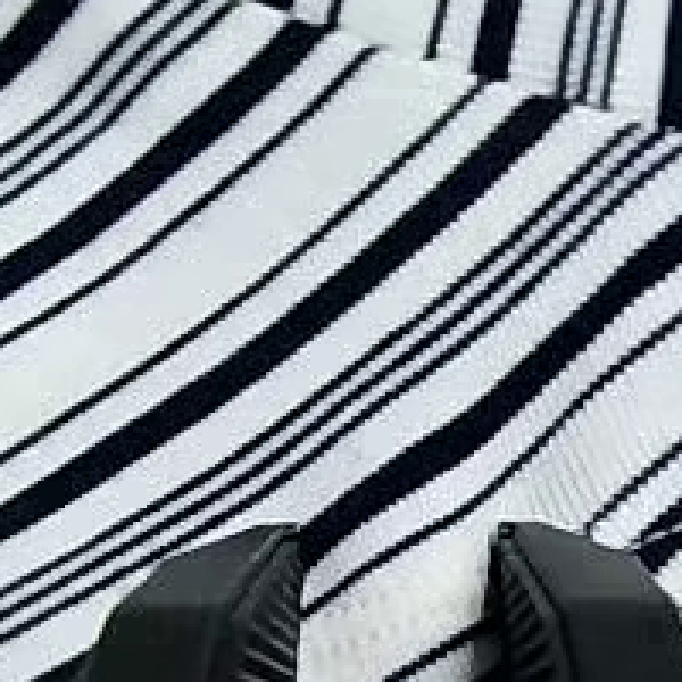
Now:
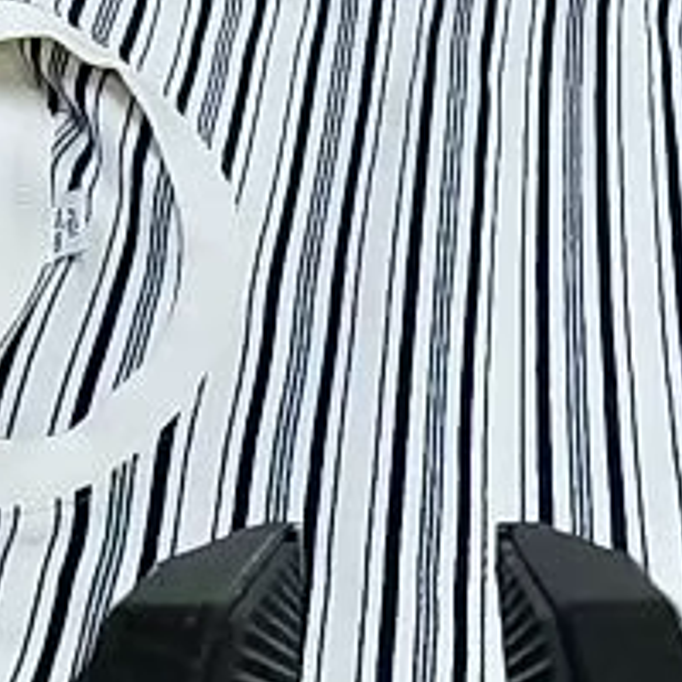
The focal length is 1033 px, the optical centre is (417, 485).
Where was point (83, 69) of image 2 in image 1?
out of view
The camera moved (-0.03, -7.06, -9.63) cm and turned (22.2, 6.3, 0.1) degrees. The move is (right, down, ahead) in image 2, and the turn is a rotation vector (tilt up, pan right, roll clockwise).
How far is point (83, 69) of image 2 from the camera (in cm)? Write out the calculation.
Same point in image 1: out of view, so can't triangulate
Depth by eye ~ 28.7 cm
